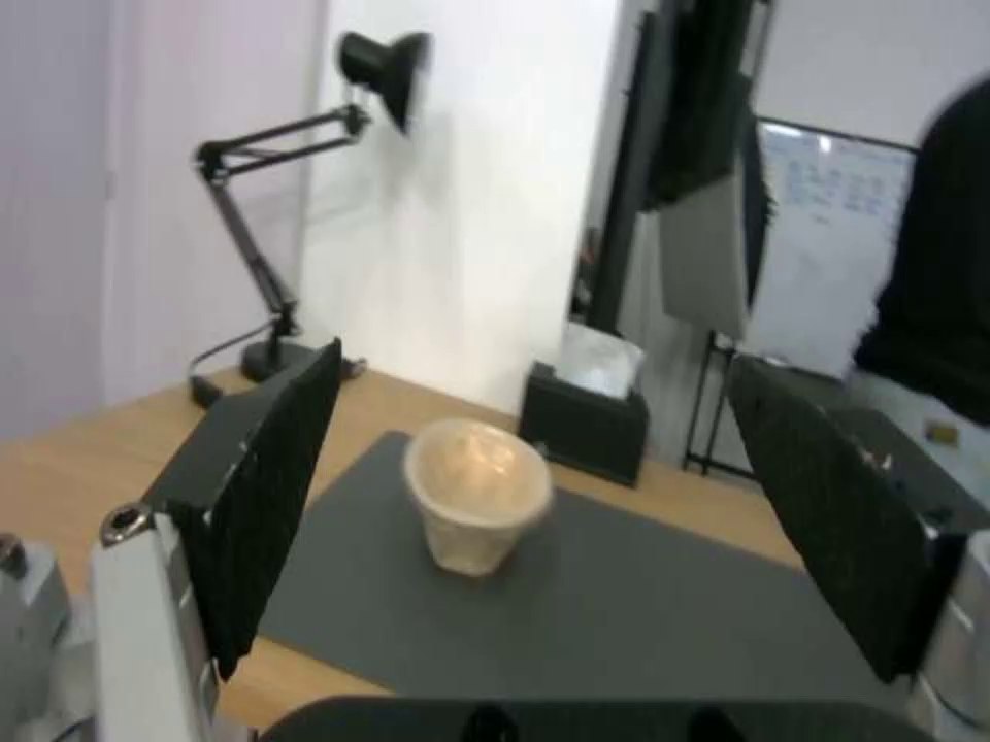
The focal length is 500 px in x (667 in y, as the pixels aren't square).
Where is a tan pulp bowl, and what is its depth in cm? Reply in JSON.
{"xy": [480, 482], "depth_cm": 57.8}
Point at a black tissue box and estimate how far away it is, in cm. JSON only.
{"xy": [589, 431], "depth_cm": 77.0}
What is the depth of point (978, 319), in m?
0.951
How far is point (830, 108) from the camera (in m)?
2.496
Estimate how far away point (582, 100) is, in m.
0.870
